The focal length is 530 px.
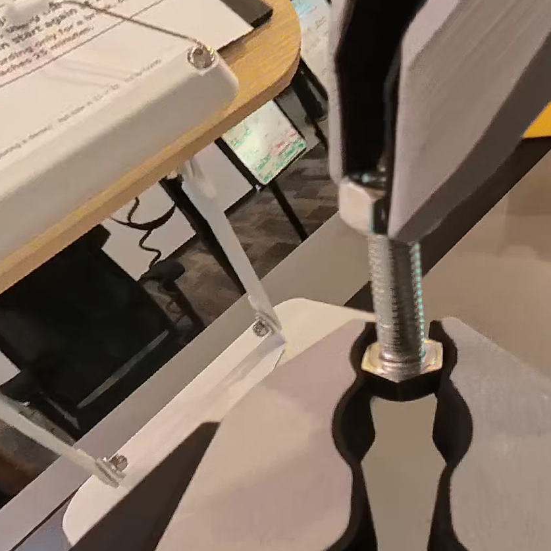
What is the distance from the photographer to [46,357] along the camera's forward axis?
6.371 feet

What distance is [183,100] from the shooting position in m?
0.27

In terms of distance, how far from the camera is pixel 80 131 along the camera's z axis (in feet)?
0.81

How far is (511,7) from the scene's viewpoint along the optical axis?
64 millimetres

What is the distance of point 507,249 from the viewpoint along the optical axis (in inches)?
13.18

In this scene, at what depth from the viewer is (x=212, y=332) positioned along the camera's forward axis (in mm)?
483

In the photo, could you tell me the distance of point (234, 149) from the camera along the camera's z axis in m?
1.44
